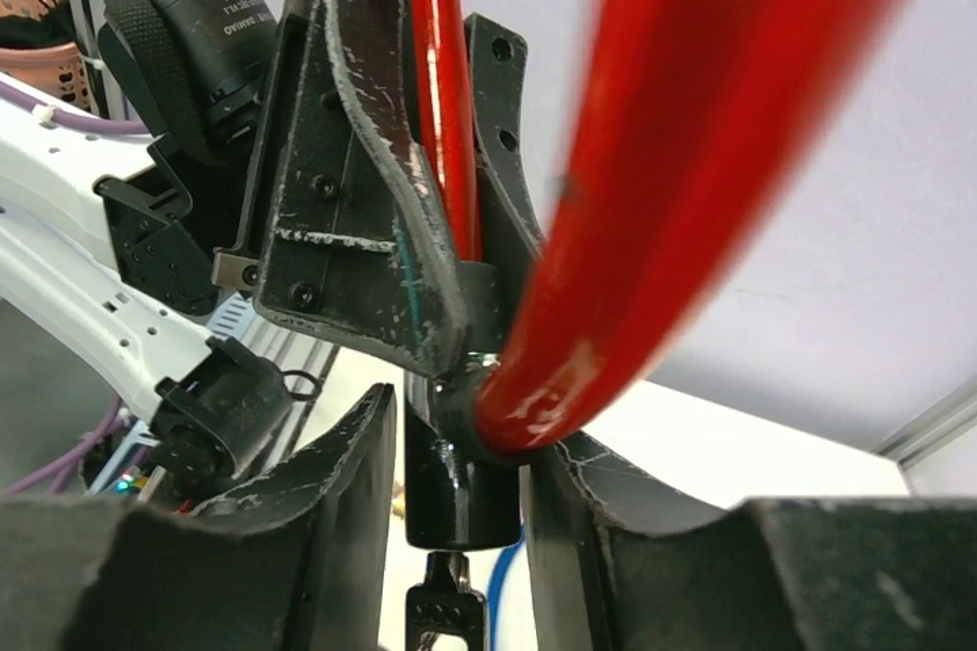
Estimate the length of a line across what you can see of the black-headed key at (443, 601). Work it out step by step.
Actual span ≈ 1.6 cm
Edges: (406, 601), (485, 601)
Span in pixels = 485 - 406 = 79 px
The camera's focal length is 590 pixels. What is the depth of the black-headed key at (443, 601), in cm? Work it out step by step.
Depth = focal length × actual span / span in pixels = 590 × 1.6 / 79 = 11.9 cm
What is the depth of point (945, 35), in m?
0.454
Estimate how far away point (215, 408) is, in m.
0.385
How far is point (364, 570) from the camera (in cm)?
10.0
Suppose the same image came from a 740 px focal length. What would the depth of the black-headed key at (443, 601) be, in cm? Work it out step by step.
Depth = focal length × actual span / span in pixels = 740 × 1.6 / 79 = 15.0 cm
